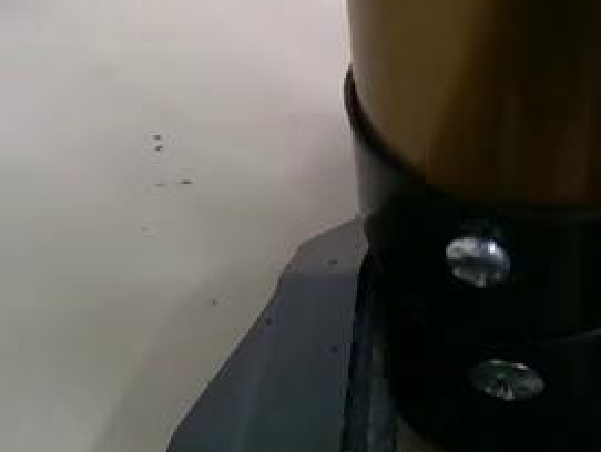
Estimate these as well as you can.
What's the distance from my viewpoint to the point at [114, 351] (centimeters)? around 11.0 centimeters
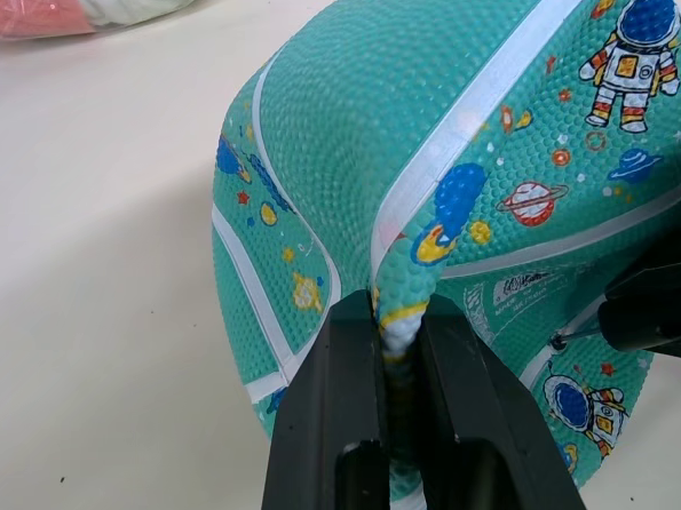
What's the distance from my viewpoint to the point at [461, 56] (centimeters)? around 7.7 centimeters
